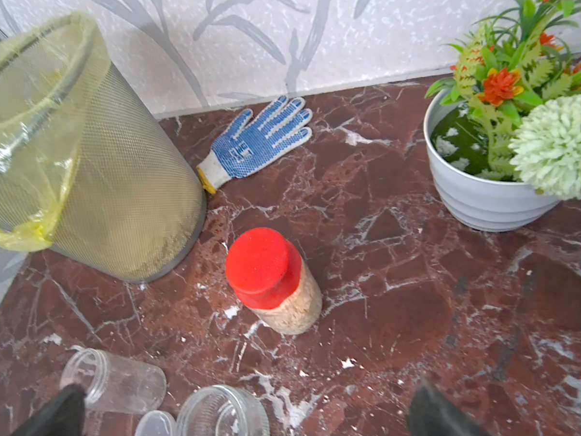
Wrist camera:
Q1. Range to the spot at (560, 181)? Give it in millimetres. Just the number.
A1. 250

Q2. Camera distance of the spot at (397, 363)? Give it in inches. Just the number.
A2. 13.9

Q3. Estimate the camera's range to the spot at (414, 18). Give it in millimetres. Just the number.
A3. 483

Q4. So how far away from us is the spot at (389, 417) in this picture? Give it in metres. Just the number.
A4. 0.333

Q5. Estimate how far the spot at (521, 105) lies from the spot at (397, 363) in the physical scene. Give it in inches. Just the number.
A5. 9.4

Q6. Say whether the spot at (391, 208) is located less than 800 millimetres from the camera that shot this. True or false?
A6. True.

